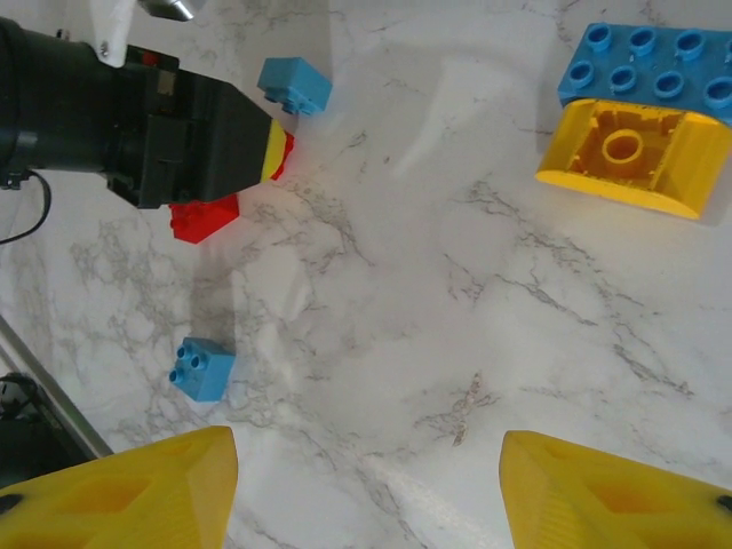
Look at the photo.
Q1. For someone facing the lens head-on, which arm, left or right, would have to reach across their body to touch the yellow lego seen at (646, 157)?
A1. right

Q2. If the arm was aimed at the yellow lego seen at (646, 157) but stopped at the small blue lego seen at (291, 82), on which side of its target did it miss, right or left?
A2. left

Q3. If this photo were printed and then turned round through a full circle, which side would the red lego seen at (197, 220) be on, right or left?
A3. left

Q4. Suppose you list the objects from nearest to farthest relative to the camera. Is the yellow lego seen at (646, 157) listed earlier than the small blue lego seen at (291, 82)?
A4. yes

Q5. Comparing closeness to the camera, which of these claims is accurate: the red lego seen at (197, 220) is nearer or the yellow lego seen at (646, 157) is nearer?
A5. the yellow lego is nearer

